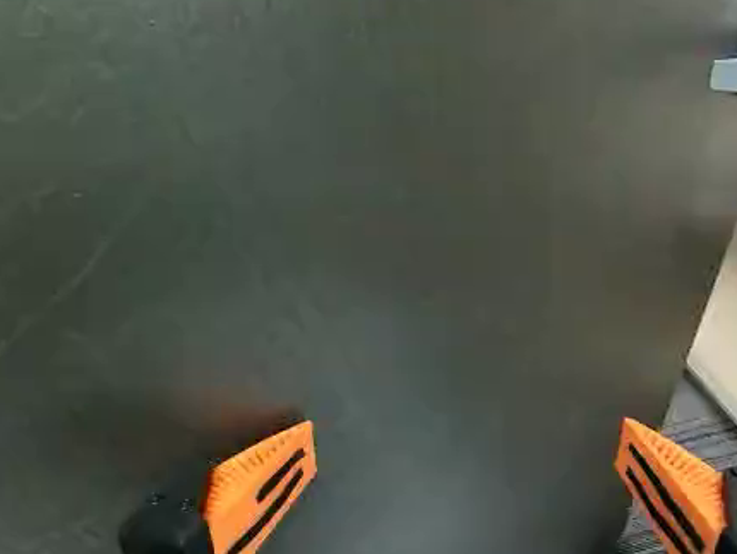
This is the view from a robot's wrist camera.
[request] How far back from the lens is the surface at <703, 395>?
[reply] about 103.1 centimeters
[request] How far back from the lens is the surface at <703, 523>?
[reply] about 9.2 centimeters
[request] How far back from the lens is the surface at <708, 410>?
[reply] about 98.6 centimeters
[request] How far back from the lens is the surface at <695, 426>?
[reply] about 96.0 centimeters
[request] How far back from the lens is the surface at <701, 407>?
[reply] about 100.1 centimeters
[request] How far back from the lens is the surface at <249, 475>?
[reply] about 14.4 centimeters
